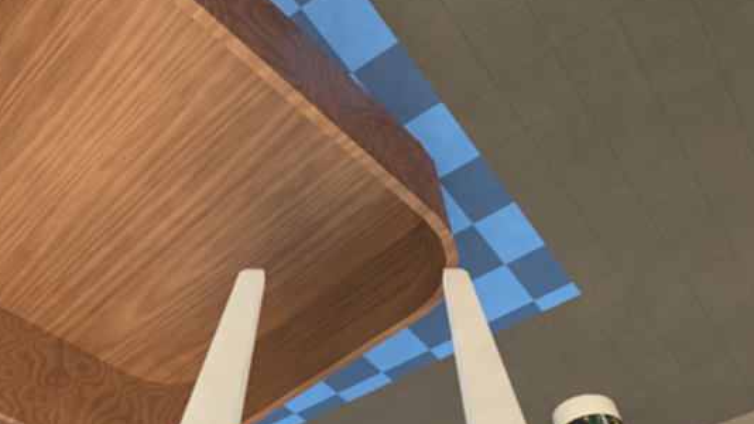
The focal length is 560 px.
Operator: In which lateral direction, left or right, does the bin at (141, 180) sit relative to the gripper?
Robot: Left
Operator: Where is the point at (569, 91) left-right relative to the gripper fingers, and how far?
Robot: 109 millimetres right
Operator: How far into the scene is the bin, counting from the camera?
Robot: 302 millimetres
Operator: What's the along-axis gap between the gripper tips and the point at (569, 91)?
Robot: 156 millimetres
